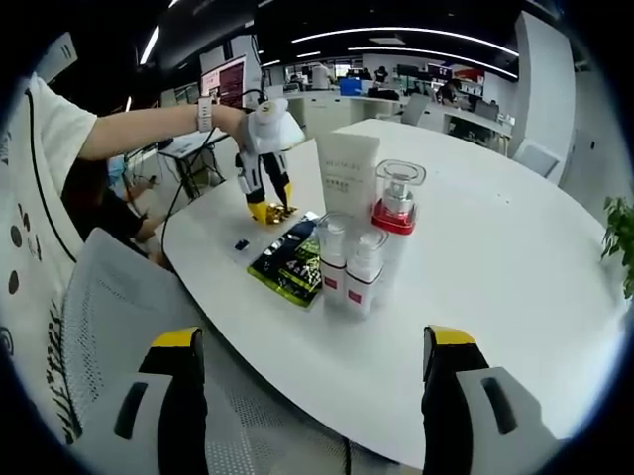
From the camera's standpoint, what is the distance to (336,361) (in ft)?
0.64

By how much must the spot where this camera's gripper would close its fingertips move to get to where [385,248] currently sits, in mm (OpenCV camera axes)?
(50, -46, 45)

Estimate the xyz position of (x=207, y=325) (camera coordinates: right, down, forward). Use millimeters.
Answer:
(-145, 119, 243)

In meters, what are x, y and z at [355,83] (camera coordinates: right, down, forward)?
(0.525, -1.979, 2.106)

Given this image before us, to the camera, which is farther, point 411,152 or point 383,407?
point 411,152

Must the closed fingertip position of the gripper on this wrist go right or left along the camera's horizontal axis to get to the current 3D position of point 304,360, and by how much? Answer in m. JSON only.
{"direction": "left", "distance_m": 0.021}

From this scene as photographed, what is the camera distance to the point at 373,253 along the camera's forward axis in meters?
0.16

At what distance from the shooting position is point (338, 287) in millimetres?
212

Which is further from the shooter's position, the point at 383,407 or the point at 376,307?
the point at 376,307

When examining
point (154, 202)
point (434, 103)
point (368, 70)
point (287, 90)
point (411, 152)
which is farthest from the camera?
point (368, 70)

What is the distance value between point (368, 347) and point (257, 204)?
262 mm

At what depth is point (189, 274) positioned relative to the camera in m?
0.30

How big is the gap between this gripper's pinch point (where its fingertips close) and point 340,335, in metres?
0.11

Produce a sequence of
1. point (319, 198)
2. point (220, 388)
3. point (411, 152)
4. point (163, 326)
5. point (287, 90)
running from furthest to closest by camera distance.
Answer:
point (287, 90), point (411, 152), point (319, 198), point (163, 326), point (220, 388)

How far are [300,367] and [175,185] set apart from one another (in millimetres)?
1736

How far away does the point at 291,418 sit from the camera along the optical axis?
0.15 meters

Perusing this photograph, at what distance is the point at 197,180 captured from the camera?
2105mm

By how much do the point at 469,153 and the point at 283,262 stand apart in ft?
2.73

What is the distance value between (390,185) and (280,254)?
0.21m

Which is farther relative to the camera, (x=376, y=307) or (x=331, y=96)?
(x=331, y=96)

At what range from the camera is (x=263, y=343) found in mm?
217

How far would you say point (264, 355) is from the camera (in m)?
0.20

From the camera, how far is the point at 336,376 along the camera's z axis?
0.598 ft

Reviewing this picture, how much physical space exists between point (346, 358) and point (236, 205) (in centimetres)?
38.4

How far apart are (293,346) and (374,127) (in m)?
1.00

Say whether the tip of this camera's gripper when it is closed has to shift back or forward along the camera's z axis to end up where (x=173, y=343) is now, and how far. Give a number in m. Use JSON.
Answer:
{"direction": "back", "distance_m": 0.052}

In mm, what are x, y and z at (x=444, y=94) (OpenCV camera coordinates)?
(1952, -2161, 2125)
